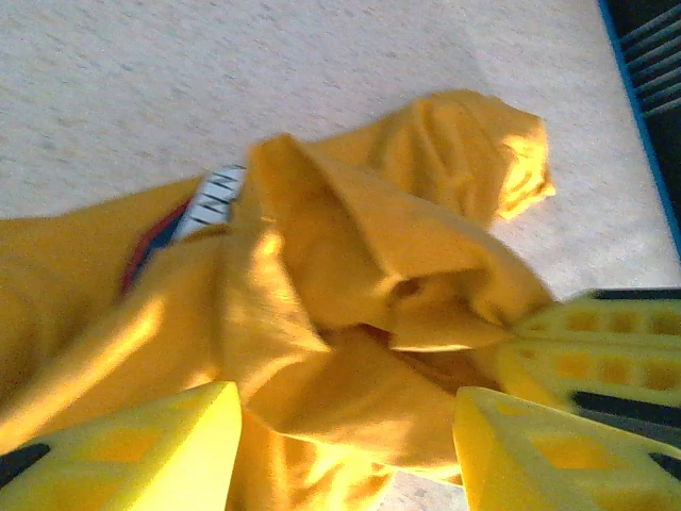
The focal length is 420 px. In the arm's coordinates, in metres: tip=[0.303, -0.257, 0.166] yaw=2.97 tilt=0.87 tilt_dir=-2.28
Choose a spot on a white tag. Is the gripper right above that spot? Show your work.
White tag: pixel (213, 197)
Going straight down, the gripper lands at: (243, 387)
Offset right in the picture ≈ -0.004 m
Offset up in the picture ≈ 0.096 m
Picture right, in the arm's axes = (cos(yaw), sin(yaw)) = (cos(2.97), sin(2.97)) = (-0.985, 0.171)
Picture up, in the arm's axes = (-sin(yaw), cos(yaw)) = (-0.171, -0.985)
Move = offset right × picture right + offset up × picture up = -0.004 × (-0.985, 0.171) + 0.096 × (-0.171, -0.985) = (-0.012, -0.095) m
Target = tip + move = (0.303, -0.257) + (-0.012, -0.095) = (0.291, -0.352) m
Distance to move = √((-0.012)² + (-0.095)²) = 0.096 m
Lined up (within 0.02 m)? 0.096 ≥ 0.02, so no
